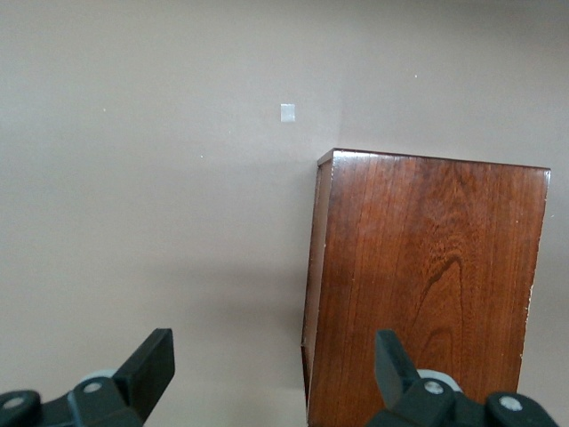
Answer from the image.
does the gripper need to shift left to line up with the block
True or false?
Answer:
False.
To line the tool tip up with the block, do you move up or down in the image?
Answer:
Up.
Forward gap along the tool axis between gripper tips and the block?
Answer:
24.0 cm.
